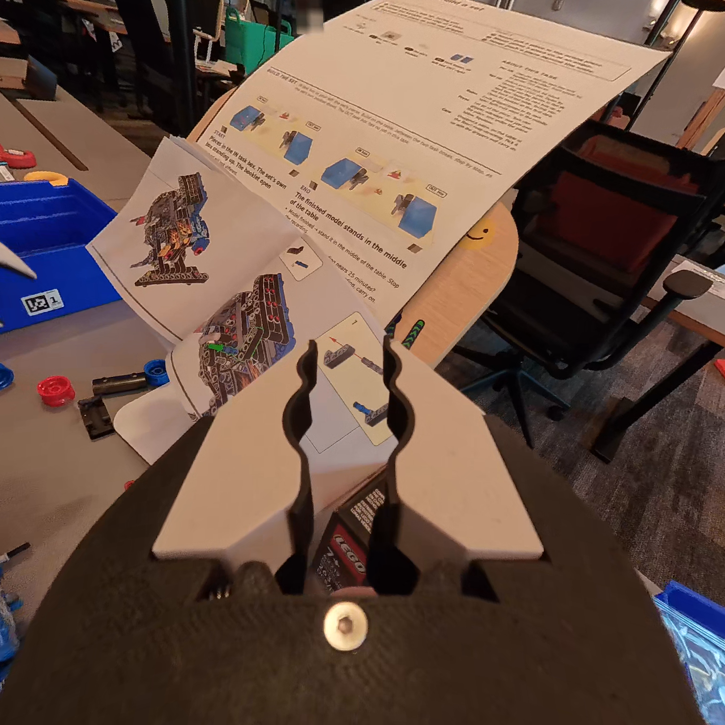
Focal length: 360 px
What depth does the camera see point (x=367, y=583) at?
approximately 19.6 centimeters
What depth does the camera see the glossy lego box at (x=351, y=538) at?
approximately 19.4 centimeters
What depth does the camera see point (x=167, y=216) at?
approximately 29.9 centimeters
What depth does the camera see point (x=125, y=331) at?
approximately 51.1 centimeters
What depth does the camera see point (x=701, y=565) at?
approximately 132.6 centimeters
What depth does the camera see point (x=115, y=451) at?
approximately 38.0 centimeters
Estimate depth: point (x=582, y=651).
approximately 5.0 centimeters
Estimate the camera's range to point (x=76, y=442).
approximately 37.7 centimeters
